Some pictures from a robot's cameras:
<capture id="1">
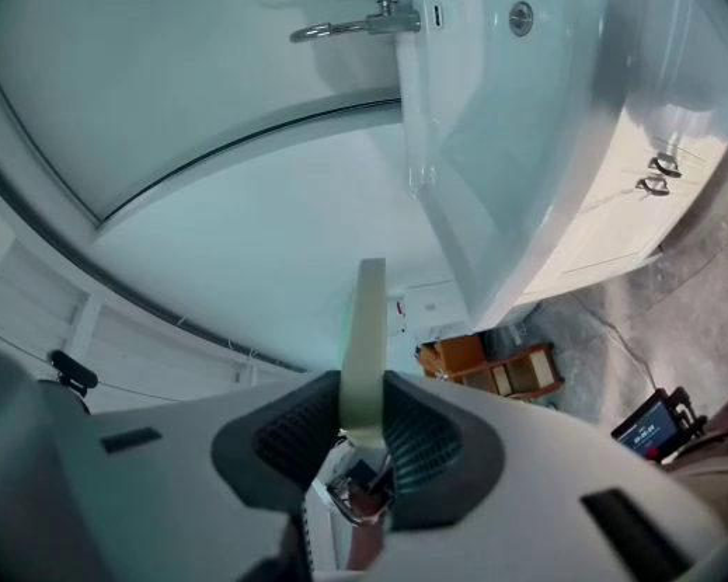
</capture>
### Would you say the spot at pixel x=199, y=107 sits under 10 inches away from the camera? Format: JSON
{"estimate": false}

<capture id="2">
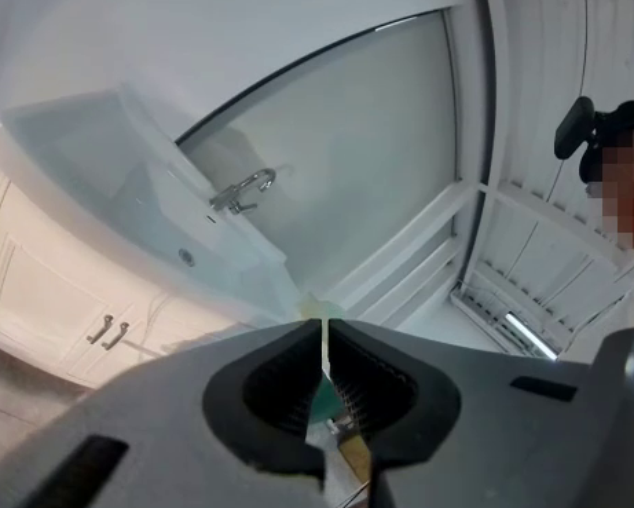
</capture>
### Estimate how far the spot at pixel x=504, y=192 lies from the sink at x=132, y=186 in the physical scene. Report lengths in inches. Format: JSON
{"estimate_in": 99.6}

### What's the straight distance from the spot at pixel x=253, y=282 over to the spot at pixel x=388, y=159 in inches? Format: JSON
{"estimate_in": 42.8}

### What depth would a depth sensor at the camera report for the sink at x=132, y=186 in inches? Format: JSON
{"estimate_in": 17.5}

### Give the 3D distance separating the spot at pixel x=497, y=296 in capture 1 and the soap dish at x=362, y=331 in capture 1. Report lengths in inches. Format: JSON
{"estimate_in": 10.5}

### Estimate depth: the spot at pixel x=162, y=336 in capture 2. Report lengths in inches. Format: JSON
{"estimate_in": 16.6}

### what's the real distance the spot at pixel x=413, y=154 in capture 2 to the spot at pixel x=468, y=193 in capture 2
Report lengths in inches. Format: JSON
{"estimate_in": 35.6}

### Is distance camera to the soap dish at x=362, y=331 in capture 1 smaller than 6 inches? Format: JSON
{"estimate": true}

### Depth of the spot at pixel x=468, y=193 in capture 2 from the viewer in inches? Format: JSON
{"estimate_in": 66.5}

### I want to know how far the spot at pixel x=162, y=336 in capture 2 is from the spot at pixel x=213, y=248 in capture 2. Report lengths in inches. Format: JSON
{"estimate_in": 15.6}

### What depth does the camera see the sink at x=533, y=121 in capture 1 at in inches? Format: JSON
{"estimate_in": 9.5}

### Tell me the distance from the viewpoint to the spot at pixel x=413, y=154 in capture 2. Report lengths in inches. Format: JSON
{"estimate_in": 50.3}

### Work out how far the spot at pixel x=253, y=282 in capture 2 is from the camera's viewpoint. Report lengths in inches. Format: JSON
{"estimate_in": 33.1}

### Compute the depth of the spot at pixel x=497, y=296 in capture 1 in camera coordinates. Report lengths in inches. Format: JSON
{"estimate_in": 11.6}

